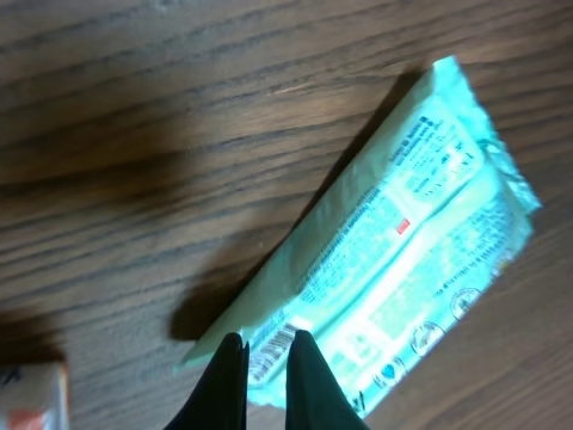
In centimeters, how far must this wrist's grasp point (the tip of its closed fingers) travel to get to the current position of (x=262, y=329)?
2.1

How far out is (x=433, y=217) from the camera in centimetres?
12.7

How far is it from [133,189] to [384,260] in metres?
0.081

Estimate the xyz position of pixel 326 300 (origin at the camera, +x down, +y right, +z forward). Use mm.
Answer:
(27, 12, 122)

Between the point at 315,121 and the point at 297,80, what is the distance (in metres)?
0.014

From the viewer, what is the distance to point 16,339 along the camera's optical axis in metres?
0.112

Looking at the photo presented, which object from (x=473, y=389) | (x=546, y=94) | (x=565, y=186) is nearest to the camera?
(x=546, y=94)

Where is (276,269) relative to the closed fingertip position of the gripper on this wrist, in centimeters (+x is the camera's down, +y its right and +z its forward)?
(-1.6, 0.4, 3.2)

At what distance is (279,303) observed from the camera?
11.6cm

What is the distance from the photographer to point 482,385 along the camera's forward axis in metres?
0.207

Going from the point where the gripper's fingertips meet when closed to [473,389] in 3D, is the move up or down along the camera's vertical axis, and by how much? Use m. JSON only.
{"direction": "down", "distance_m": 0.057}

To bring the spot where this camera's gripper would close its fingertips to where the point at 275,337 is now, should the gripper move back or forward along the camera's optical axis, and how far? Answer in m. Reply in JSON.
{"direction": "forward", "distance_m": 0.024}

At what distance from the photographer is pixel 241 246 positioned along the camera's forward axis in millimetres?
131

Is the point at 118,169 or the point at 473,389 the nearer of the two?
the point at 118,169

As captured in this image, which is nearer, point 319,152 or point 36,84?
point 36,84

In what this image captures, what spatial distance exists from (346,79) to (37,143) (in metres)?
0.094

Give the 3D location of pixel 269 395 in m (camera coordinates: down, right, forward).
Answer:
(0.060, -0.006, 0.128)

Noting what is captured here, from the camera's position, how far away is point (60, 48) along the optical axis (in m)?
0.095

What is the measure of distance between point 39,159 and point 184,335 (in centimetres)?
7.3

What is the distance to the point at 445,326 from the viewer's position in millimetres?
143

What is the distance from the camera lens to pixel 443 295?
0.139 meters

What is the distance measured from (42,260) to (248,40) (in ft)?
0.290

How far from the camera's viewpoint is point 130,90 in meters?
0.104

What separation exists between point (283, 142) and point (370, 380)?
0.092 meters

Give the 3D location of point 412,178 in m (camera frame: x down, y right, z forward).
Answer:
(-0.011, 0.038, 0.119)

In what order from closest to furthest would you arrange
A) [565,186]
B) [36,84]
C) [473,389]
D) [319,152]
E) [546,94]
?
[36,84], [319,152], [546,94], [565,186], [473,389]

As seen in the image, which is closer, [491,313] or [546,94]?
[546,94]
